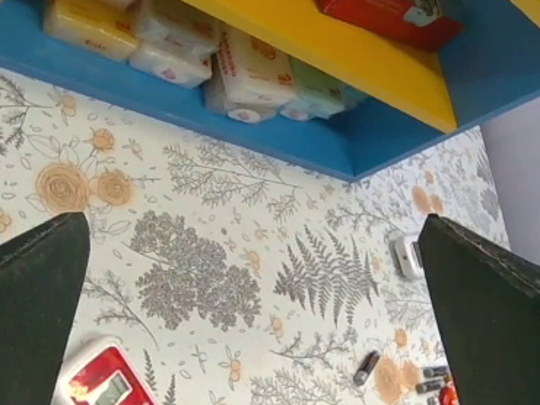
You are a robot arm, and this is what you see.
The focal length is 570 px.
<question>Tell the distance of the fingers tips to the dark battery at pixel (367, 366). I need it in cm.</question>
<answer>Around 43.9 cm</answer>
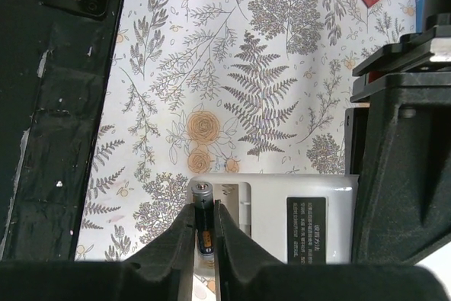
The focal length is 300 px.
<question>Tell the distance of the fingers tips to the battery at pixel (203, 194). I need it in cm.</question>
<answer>Around 1.6 cm</answer>
